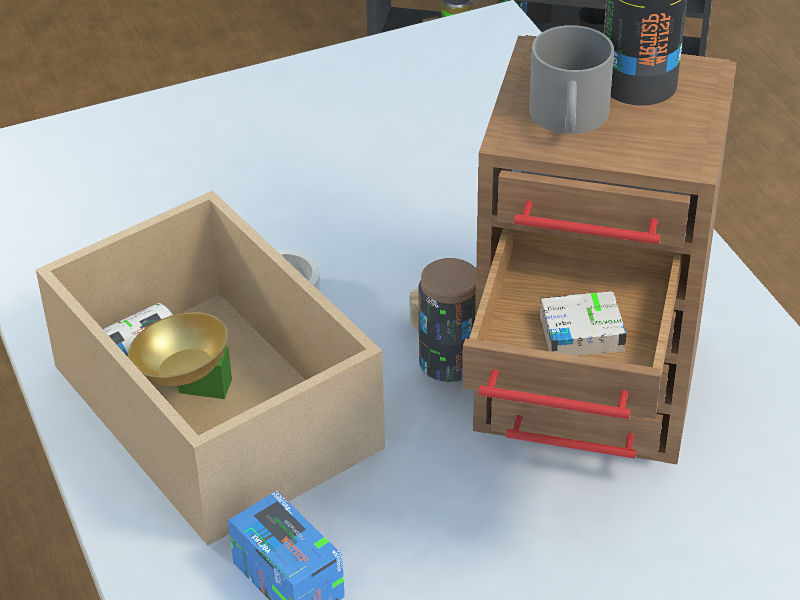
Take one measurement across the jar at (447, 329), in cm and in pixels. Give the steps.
Real span: about 16.4 cm
Edges: (447, 258), (447, 381)
Span in the image = 381 - 258 = 123 px
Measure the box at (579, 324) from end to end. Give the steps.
Real span: about 8.7 cm
Edges: (543, 328), (622, 321)
Span in the image = sqrt((622 - 543)^2 + (328 - 321)^2) = 79 px
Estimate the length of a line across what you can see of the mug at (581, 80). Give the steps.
Real span: about 8.7 cm
Edges: (531, 77), (611, 82)
Span in the image = sqrt((611 - 531)^2 + (82 - 77)^2) = 80 px
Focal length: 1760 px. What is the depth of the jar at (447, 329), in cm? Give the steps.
Distance from the camera = focal length * real span / span in the image = 1760 * 16.4 / 123 = 234.7 cm
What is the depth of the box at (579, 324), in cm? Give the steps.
Distance from the camera = focal length * real span / span in the image = 1760 * 8.7 / 79 = 193.8 cm
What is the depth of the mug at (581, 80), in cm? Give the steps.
Distance from the camera = focal length * real span / span in the image = 1760 * 8.7 / 80 = 191.4 cm
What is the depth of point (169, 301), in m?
2.360
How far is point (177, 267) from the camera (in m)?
2.333
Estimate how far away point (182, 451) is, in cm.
201.5
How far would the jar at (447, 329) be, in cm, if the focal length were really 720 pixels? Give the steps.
Distance from the camera = focal length * real span / span in the image = 720 * 16.4 / 123 = 96.0 cm
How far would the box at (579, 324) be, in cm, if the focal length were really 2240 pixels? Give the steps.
Distance from the camera = focal length * real span / span in the image = 2240 * 8.7 / 79 = 246.7 cm
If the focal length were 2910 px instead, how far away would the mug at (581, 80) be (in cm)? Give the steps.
Distance from the camera = focal length * real span / span in the image = 2910 * 8.7 / 80 = 316.5 cm
